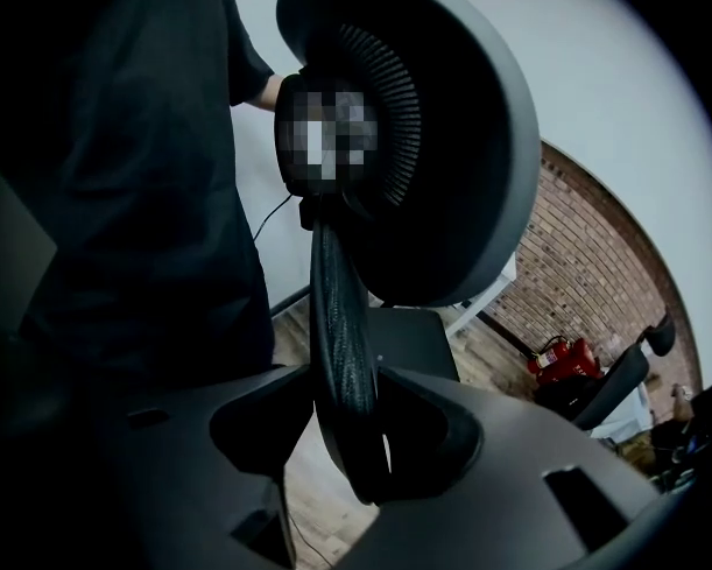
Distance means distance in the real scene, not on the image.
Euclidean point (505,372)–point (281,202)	201.7 cm
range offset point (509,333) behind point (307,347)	31.0 cm
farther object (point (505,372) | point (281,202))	point (505,372)
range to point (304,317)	116.2 cm
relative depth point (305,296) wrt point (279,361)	34.1 cm
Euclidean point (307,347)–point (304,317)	21.9 cm
